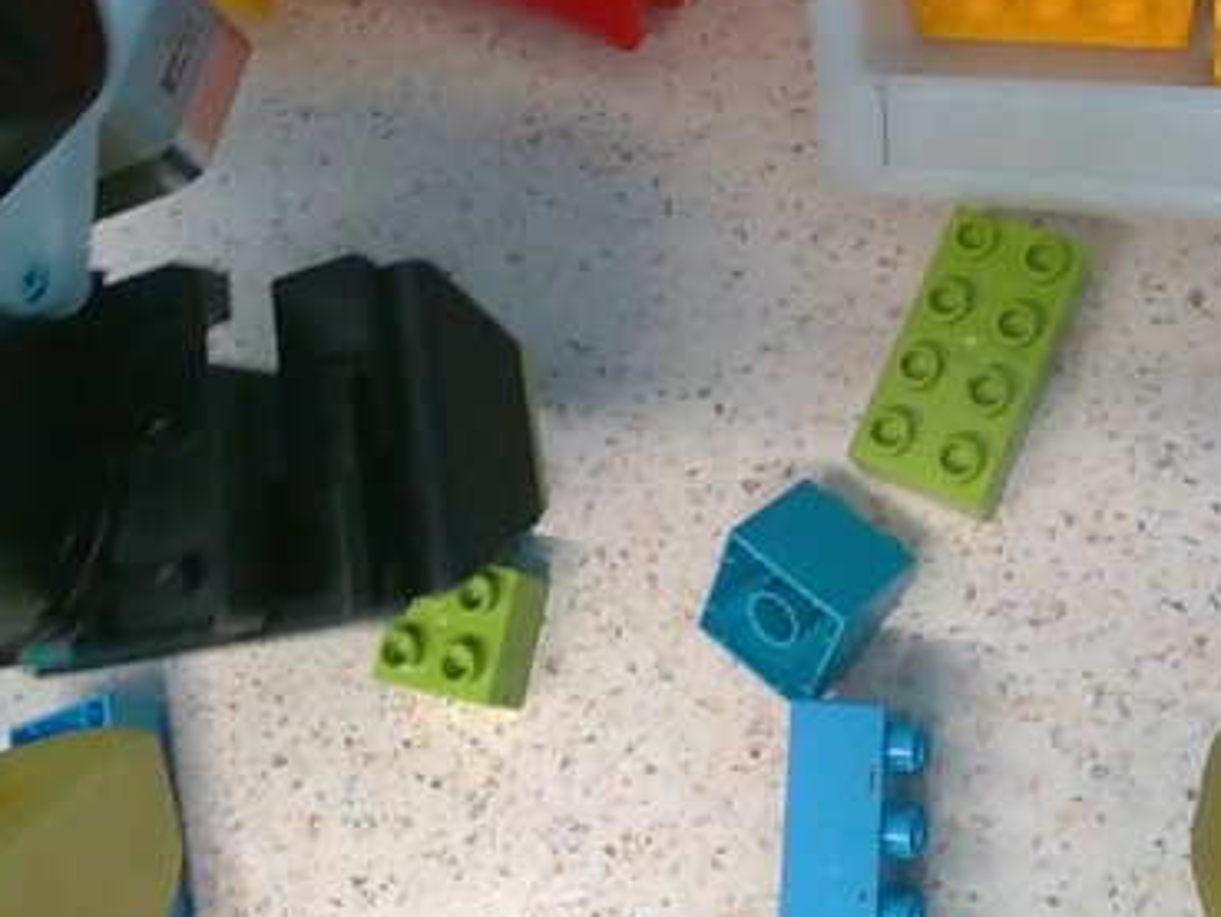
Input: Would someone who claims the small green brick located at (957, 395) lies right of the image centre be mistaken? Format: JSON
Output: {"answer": "no"}
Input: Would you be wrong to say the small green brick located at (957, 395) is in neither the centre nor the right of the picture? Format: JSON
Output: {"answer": "yes"}
